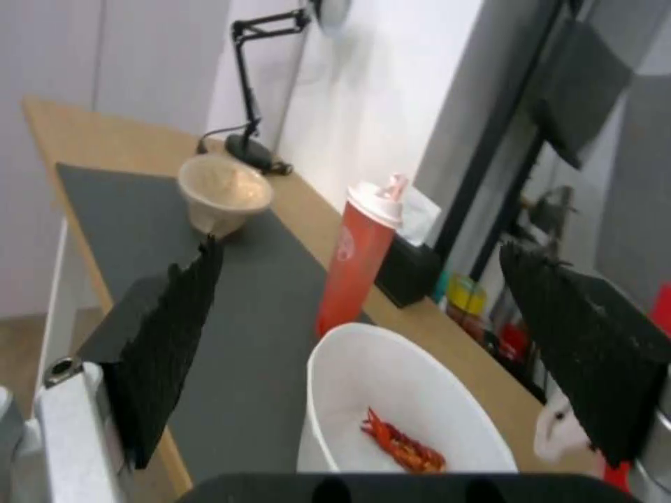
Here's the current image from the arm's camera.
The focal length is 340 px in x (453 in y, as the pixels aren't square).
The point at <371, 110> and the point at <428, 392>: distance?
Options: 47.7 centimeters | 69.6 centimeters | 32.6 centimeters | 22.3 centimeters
69.6 centimeters

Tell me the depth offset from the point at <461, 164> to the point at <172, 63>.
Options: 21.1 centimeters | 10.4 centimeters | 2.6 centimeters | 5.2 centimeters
21.1 centimeters

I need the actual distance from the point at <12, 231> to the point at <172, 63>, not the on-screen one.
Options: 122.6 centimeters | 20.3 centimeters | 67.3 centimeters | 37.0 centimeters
67.3 centimeters

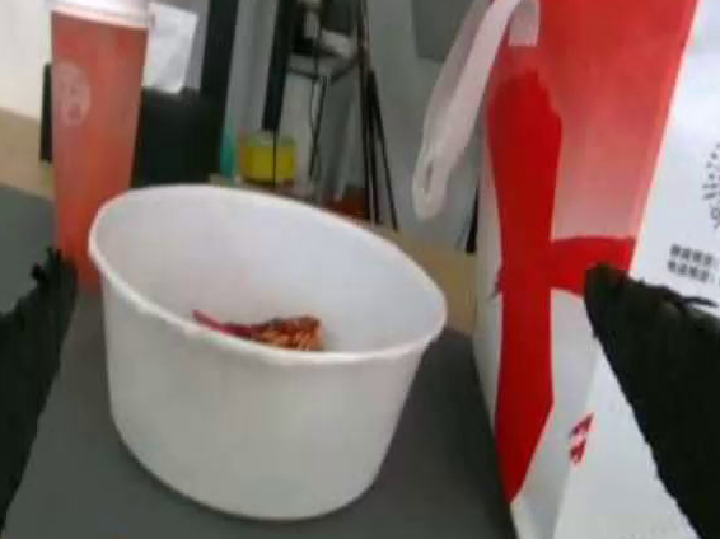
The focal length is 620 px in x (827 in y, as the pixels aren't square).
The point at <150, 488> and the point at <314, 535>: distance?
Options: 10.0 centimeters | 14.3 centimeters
10.0 centimeters

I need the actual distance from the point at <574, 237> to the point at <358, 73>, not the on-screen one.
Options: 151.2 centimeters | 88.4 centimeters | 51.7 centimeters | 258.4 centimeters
258.4 centimeters

